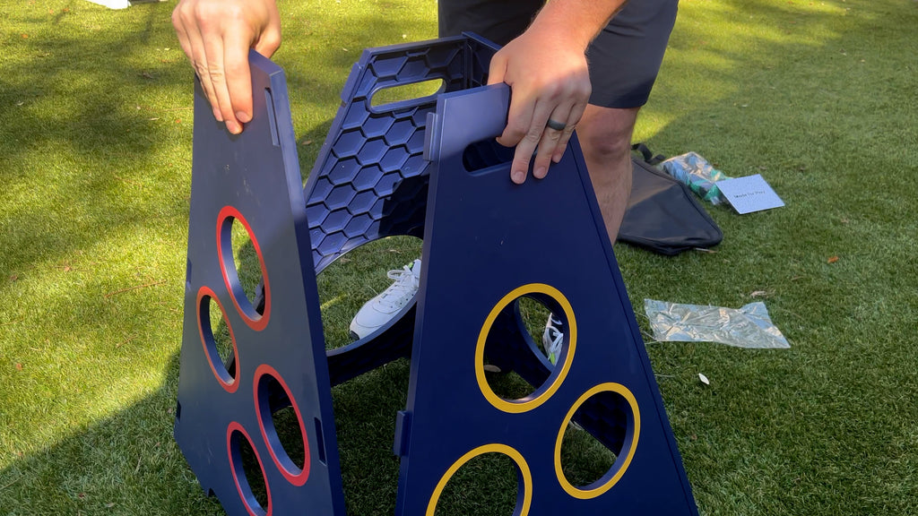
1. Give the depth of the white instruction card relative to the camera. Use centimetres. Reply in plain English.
198 centimeters.
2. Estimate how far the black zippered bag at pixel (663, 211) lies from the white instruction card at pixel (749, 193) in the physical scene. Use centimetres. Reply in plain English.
23 centimeters
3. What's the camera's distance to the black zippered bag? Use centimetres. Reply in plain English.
The black zippered bag sits about 188 centimeters away.
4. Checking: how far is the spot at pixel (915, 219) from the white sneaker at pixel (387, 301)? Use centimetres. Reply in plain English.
Around 111 centimeters.
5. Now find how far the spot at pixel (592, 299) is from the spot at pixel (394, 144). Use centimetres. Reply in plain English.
It comes to 36 centimeters.
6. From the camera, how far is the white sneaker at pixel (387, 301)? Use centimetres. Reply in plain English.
The depth is 155 centimeters.
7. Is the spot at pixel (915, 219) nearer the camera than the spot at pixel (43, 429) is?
no
